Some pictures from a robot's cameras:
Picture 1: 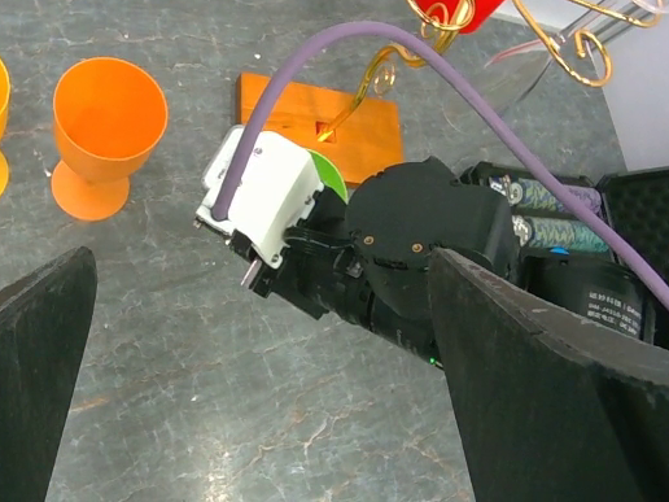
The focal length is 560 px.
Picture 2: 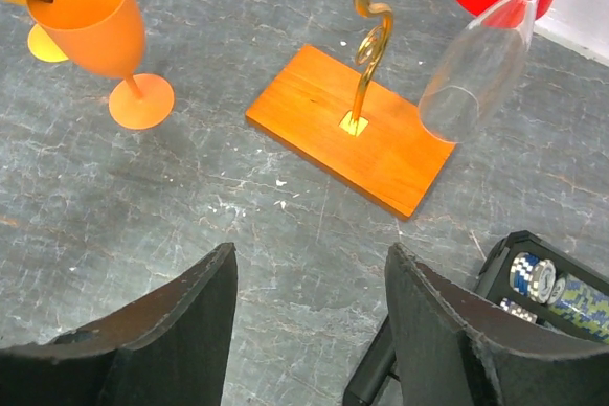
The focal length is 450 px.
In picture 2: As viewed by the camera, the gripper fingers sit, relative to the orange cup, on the right.
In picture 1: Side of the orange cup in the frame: left.
